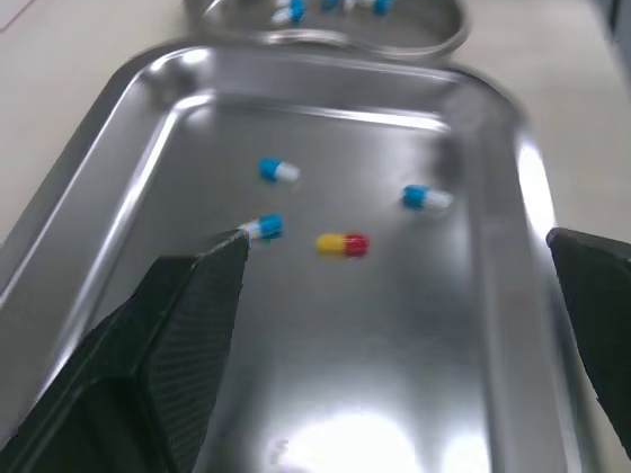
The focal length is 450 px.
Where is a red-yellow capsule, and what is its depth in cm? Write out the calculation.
Location: (352, 244)
Opposite edges: (316, 244), (369, 244)
Size in the image = 369 - 316 = 53 px
True size ≈ 2.3 cm
Depth = focal length * true size / size in the image = 450 * 2.3 / 53 = 19.5 cm
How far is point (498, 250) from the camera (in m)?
0.192
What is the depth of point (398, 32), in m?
0.297
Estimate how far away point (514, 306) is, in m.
0.174
